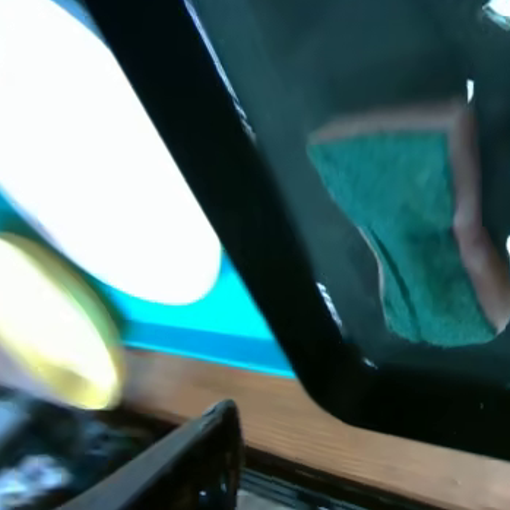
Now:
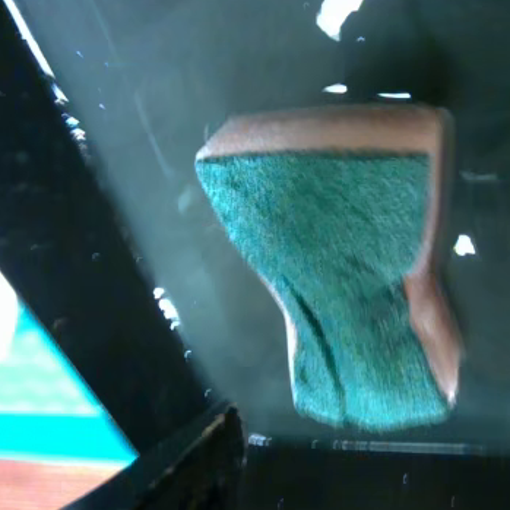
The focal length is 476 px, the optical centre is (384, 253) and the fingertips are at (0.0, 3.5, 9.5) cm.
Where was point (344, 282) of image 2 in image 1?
[403, 226]
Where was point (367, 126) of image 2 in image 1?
[406, 114]
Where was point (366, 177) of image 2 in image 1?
[405, 149]
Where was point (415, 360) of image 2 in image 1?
[465, 293]
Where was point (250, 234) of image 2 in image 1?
[340, 193]
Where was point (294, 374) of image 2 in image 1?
[384, 302]
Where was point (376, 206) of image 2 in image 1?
[414, 169]
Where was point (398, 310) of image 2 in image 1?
[448, 251]
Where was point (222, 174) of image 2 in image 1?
[320, 151]
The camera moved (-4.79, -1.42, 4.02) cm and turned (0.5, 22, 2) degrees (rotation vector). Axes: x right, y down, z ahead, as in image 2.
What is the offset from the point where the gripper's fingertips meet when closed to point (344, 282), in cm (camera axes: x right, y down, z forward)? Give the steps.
In image 1: (403, 226)
Lens distortion: small
Without the rotation = (403, 226) rotated by (-0.5, -22, -2) degrees = (213, 231)
Shift in x = 213 - 344 = -131 px
Pixels from centre = 213 - 384 = -171 px
Depth = (focal length * move right - pixels from centre * move ahead) / shift = (476 * (-4.79) - (-171) * 4.02) / (-131) = (-2280.04 - (-687.42)) / (-131) = -1592.62 / (-131) = 12.2 cm
Right of the camera = (x - centre x) * depth / focal length = (344 - 384) * 12.2 / 476 = -1.0 cm
Down from the camera = (y - centre y) * depth / focal length = (282 - 253) * 12.2 / 476 = 0.7 cm
From the fingertips = (right, down, depth) - fingertips = (-1.0, 0.7, 12.2) - (0.0, 3.5, 9.5) = (-1.0, -2.8, 2.7) cm
Between the fingers? no
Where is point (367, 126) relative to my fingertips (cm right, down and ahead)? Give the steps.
In image 1: (406, 114)
Lens distortion: small
Without the rotation = (406, 114) rotated by (-0.5, -22, -2) degrees = (212, 113)
Shift in x = 212 - 367 = -155 px
Pixels from centre = 212 - 384 = -172 px
Depth = (focal length * move right - pixels from centre * move ahead) / shift = (476 * (-4.79) - (-172) * 4.02) / (-155) = (-2280.04 - (-691.44)) / (-155) = -1588.6 / (-155) = 10.2 cm
Right of the camera = (x - centre x) * depth / focal length = (367 - 384) * 10.2 / 476 = -0.4 cm
Down from the camera = (y - centre y) * depth / focal length = (126 - 253) * 10.2 / 476 = -2.7 cm
From the fingertips = (right, down, depth) - fingertips = (-0.4, -2.7, 10.2) - (0.0, 3.5, 9.5) = (-0.4, -6.2, 0.7) cm
Between the fingers? no
